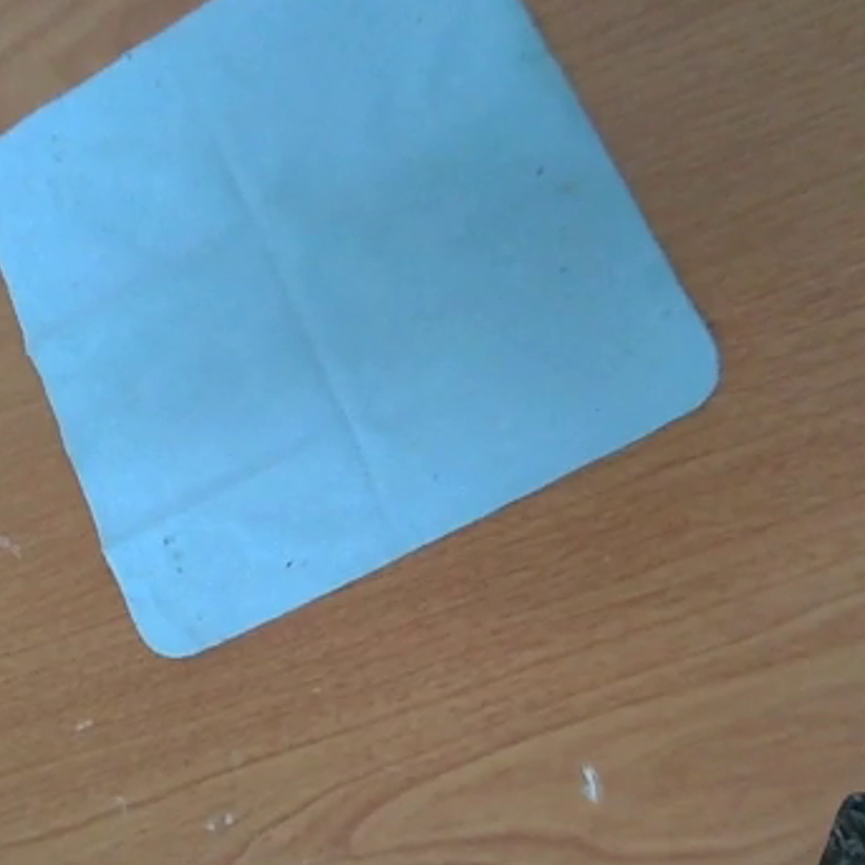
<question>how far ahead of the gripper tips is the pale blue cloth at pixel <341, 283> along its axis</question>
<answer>Counting only the direction the gripper points, the pale blue cloth at pixel <341, 283> is ahead of the jaw tips by 5.6 inches.</answer>
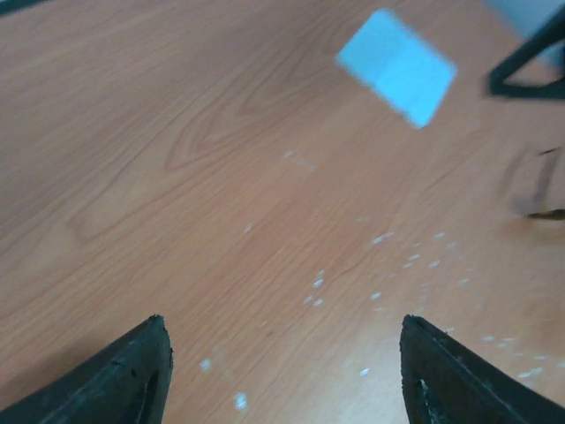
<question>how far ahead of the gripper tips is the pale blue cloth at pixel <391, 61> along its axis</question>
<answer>Counting only the direction the gripper points, the pale blue cloth at pixel <391, 61> is ahead of the jaw tips by 16.4 inches.</answer>
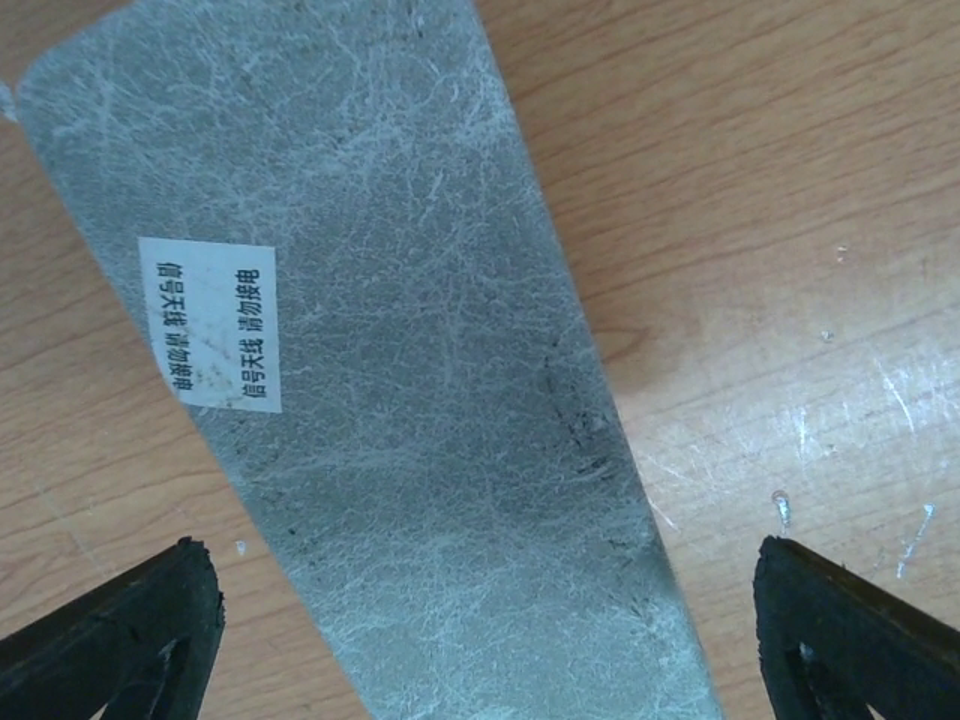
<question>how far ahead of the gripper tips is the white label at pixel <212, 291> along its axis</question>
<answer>Counting only the direction the gripper points, the white label at pixel <212, 291> is ahead of the jaw tips by 0.3 inches.</answer>
